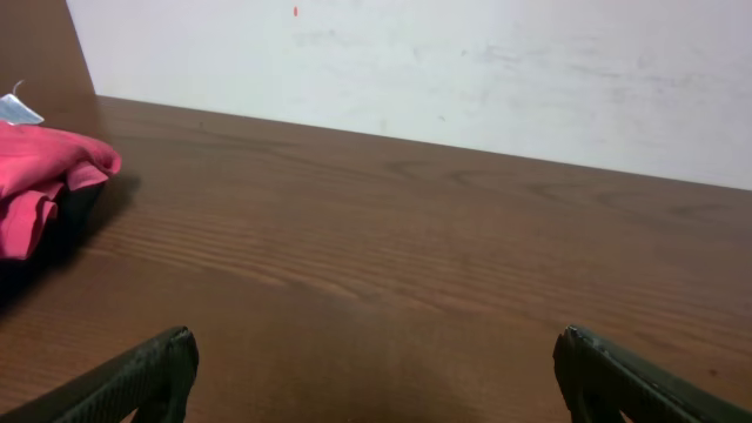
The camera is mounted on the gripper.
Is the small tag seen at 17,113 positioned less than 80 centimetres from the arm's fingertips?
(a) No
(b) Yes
(b) Yes

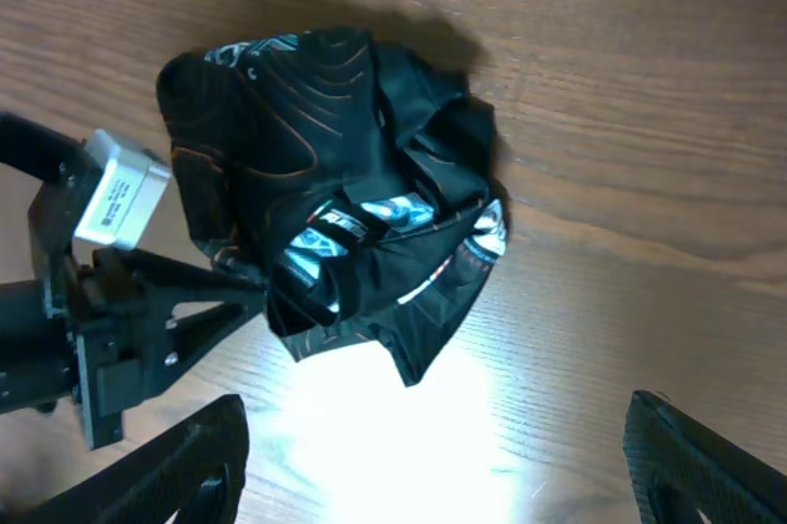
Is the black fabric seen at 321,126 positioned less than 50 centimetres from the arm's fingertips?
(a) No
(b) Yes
(b) Yes

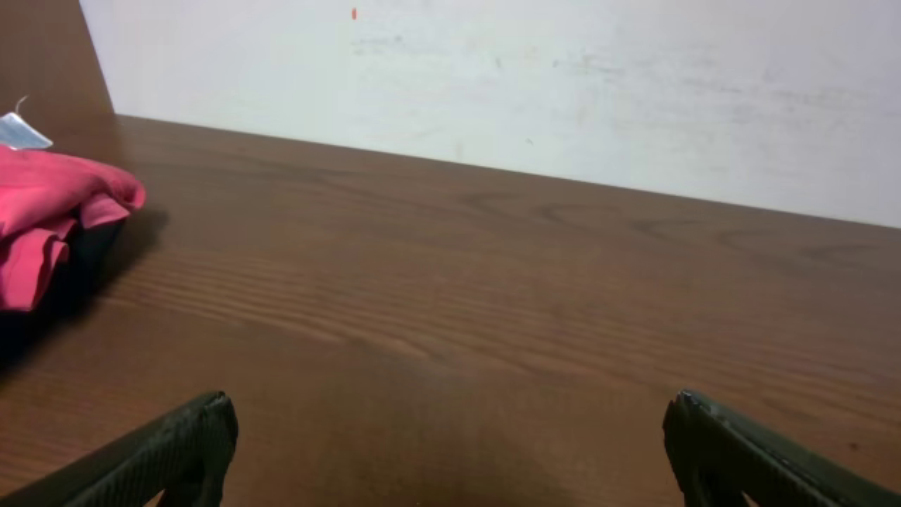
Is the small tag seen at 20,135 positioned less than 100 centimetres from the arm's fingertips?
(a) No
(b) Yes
(b) Yes

